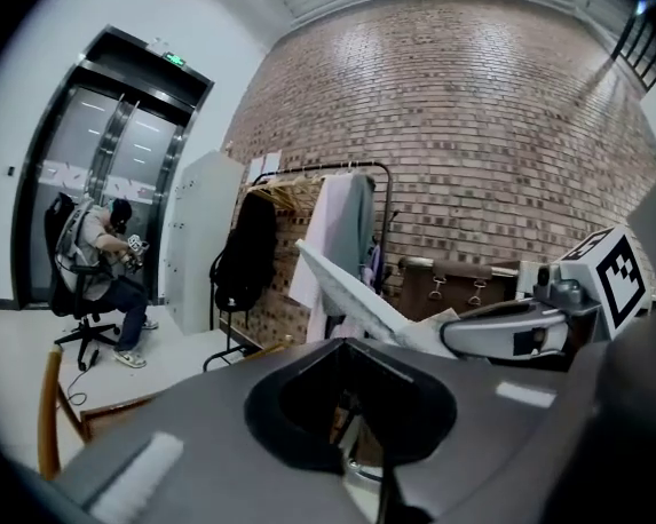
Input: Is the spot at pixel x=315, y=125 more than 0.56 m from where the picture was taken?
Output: yes
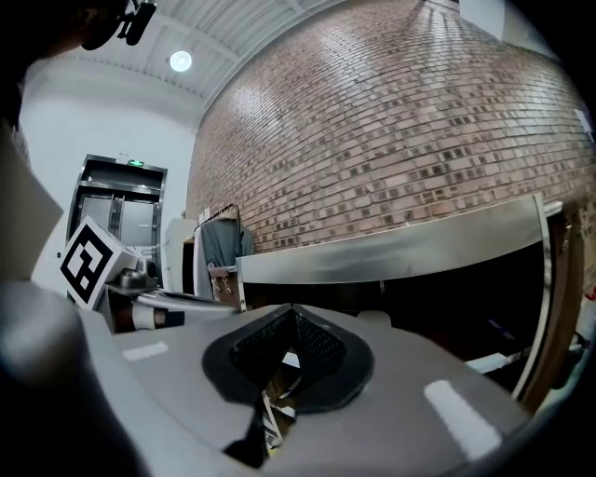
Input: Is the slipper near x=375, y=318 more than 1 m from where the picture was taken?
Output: no
